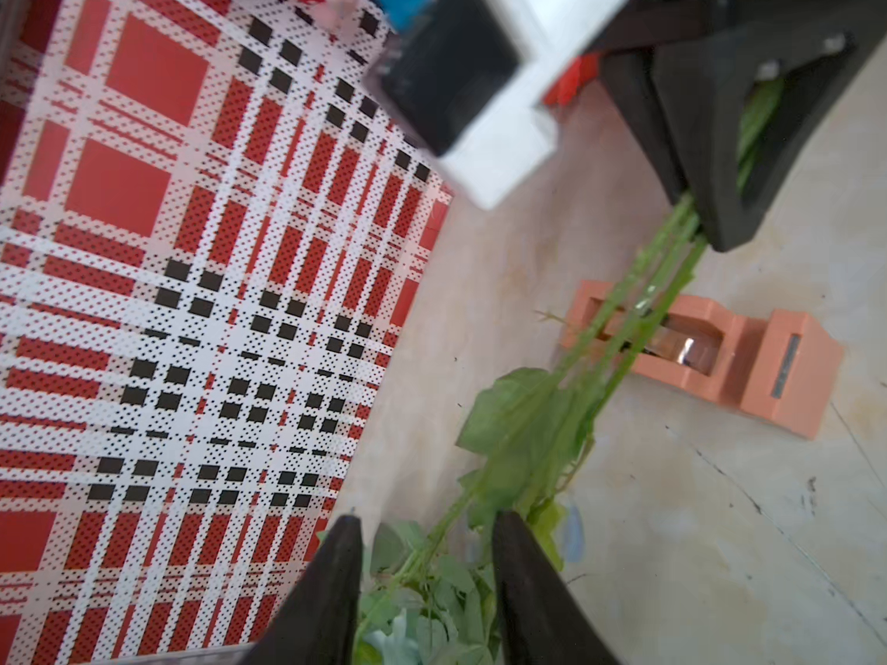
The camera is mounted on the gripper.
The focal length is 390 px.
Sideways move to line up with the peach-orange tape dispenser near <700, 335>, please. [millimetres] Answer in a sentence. Taken left-right from the claw, the peach-orange tape dispenser near <700, 335> is located 142 millimetres to the right.
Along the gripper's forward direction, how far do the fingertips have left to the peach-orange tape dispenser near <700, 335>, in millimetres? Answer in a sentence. In the pointing direction, the distance still to close between the jaws and the peach-orange tape dispenser near <700, 335> is 113 millimetres.
